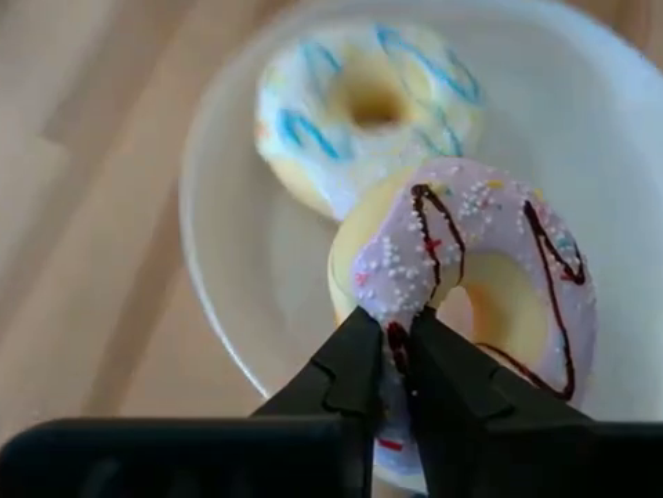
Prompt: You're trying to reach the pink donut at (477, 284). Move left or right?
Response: Right, judging by the image.

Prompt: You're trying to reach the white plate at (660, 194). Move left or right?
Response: Right, judging by the image.

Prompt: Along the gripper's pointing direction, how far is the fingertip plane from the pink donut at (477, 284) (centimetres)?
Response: 1.1 cm more.

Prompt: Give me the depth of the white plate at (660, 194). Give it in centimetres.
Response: Roughly 17.6 cm.

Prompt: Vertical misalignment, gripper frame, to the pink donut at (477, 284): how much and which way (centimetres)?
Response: Approximately 0.8 cm up.

